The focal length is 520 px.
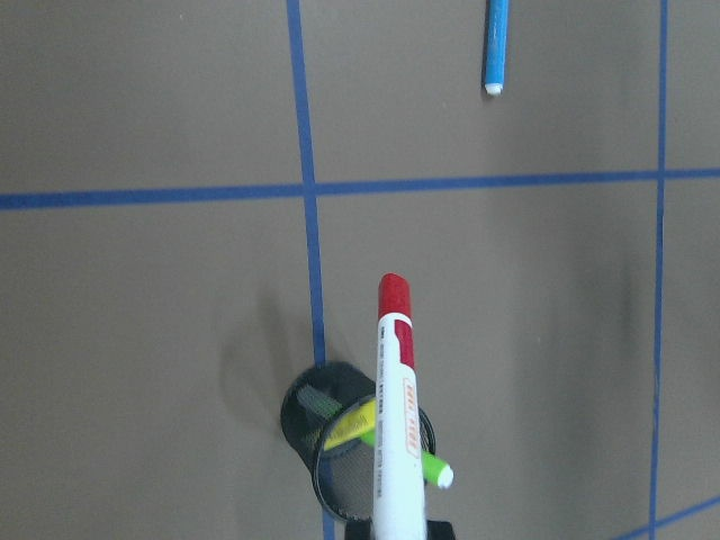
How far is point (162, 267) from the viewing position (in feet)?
1.202

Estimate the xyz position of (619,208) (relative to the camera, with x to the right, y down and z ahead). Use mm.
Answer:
(266, -65, 535)

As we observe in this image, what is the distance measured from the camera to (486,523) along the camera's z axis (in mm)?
481

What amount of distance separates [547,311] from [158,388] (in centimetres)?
35.2

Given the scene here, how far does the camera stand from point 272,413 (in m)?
0.400

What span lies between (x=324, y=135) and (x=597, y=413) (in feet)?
1.273

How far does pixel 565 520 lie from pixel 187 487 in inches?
14.52

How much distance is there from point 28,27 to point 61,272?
6.21 inches

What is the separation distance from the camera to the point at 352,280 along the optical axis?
1.386ft

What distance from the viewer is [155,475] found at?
0.369 metres

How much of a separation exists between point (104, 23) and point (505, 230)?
356mm

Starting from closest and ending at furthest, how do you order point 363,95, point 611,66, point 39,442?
point 39,442 → point 363,95 → point 611,66

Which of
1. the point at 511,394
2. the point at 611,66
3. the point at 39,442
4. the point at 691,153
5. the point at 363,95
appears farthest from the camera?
the point at 691,153

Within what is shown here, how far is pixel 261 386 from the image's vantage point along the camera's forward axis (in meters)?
0.396

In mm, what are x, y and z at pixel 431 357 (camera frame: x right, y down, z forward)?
(62, 74, 453)

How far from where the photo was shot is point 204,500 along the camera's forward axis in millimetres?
382

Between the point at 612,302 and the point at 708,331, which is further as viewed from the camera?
the point at 708,331

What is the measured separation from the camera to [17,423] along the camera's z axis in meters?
0.335

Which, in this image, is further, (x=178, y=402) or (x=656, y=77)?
(x=656, y=77)

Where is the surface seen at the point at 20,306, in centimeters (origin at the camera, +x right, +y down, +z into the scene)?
(-21.8, 2.2, 33.4)

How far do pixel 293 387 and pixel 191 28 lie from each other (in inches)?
10.72

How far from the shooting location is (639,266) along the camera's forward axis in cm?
54.8

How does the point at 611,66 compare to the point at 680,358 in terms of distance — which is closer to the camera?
the point at 611,66
